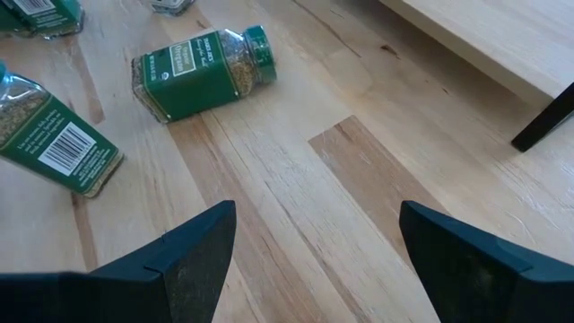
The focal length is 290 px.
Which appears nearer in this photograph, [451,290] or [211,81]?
[451,290]

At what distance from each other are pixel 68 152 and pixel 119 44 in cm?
17.4

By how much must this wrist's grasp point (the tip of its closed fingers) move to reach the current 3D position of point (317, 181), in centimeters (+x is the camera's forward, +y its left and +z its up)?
(9.7, -0.7, 0.6)

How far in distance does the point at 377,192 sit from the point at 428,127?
6.8 centimetres

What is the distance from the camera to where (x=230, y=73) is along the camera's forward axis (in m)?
0.222

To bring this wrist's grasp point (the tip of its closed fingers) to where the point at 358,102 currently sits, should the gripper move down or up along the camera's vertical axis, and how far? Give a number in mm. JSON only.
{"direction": "up", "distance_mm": 68}

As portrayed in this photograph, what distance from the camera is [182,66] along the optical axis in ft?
0.705

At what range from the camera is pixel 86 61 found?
0.299m

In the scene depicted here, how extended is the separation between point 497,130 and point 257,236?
7.41 inches

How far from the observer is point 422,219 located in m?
0.089

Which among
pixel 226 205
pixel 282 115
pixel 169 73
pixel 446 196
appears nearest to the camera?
pixel 226 205

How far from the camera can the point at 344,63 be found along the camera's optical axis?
0.259 metres

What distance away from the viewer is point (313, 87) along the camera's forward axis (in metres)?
0.249

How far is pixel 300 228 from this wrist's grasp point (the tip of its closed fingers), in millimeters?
86

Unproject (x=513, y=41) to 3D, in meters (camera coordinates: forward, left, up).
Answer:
(0.191, -0.147, 0.081)

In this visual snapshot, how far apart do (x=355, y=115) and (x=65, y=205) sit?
0.234m

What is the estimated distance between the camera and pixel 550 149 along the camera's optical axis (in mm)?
199

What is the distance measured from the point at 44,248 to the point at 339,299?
0.206 meters

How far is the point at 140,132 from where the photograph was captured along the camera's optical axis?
245 mm

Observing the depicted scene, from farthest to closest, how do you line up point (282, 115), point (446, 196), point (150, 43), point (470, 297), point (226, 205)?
point (150, 43)
point (282, 115)
point (446, 196)
point (226, 205)
point (470, 297)

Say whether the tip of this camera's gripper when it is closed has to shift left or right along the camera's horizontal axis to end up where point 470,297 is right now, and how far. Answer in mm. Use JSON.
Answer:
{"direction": "right", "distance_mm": 33}

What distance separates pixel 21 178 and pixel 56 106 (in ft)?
0.368

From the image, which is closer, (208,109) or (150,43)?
(208,109)

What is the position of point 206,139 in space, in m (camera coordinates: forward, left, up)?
(0.234, 0.069, 0.019)

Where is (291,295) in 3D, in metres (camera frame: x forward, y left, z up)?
(0.172, 0.001, -0.079)

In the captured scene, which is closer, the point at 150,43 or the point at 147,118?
the point at 147,118

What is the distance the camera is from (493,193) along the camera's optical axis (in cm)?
18.9
